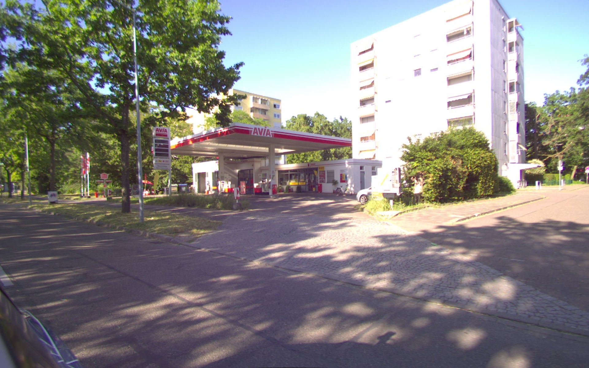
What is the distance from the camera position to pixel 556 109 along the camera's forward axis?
66311mm

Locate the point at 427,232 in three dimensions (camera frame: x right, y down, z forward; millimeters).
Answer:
(3789, 1323, 8425)

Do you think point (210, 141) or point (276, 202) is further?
point (210, 141)

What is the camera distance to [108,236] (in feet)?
33.3

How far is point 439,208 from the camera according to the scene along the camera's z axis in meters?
13.2

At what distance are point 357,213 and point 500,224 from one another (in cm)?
558

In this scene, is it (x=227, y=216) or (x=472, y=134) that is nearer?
(x=227, y=216)

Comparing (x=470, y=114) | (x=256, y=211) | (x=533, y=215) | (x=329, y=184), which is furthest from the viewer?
(x=470, y=114)

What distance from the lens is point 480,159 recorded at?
18174 millimetres

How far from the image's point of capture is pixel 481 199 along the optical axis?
18.4 meters

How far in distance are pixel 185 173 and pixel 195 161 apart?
242 centimetres

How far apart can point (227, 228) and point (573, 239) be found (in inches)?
371

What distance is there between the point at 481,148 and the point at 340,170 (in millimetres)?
12659

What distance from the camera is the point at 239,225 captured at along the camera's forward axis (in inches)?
455

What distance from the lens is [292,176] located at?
114ft

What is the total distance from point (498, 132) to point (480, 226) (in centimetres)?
3767

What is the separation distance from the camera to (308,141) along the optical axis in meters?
27.2

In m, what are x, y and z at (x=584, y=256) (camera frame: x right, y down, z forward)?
(5.56, 1.34, 5.77)

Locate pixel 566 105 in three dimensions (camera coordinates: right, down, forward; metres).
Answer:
(56.61, -15.39, 62.74)

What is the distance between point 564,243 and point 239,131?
17768 millimetres

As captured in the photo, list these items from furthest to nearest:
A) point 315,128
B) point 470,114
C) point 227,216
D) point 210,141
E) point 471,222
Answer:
point 315,128 > point 470,114 > point 210,141 > point 227,216 > point 471,222

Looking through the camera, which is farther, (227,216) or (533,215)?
(227,216)

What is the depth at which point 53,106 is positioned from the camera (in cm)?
2850
